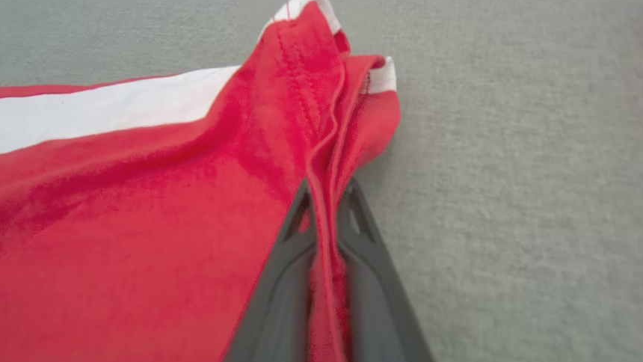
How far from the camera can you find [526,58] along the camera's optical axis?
16.2 cm

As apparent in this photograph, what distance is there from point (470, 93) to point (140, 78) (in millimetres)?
163

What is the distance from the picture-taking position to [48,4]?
28.7 cm

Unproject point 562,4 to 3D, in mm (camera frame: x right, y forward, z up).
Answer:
(131, 189, 96)

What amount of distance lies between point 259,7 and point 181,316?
189 millimetres

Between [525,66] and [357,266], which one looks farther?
[525,66]

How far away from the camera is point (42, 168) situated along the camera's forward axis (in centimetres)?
14.0

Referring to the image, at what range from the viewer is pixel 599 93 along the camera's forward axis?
0.472 feet

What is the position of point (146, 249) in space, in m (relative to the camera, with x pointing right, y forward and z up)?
(-0.057, 0.121, -0.022)

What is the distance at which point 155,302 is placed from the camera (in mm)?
110

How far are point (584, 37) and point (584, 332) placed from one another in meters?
0.14

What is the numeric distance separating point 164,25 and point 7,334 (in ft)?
0.62

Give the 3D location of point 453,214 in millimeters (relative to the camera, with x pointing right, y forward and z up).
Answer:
(44, 121, -11)

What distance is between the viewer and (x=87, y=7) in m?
0.27

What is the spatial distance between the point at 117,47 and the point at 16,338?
0.17 m

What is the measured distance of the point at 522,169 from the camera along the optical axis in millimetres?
127

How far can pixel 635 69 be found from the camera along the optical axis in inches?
5.89

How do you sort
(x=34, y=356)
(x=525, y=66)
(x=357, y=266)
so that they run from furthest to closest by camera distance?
(x=525, y=66) → (x=34, y=356) → (x=357, y=266)

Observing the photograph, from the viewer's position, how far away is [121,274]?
0.12 m

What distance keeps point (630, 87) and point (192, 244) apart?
0.590ft

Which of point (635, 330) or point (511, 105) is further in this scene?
point (511, 105)

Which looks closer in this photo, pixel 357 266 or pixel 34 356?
pixel 357 266

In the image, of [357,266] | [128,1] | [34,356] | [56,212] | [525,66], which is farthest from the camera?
[128,1]
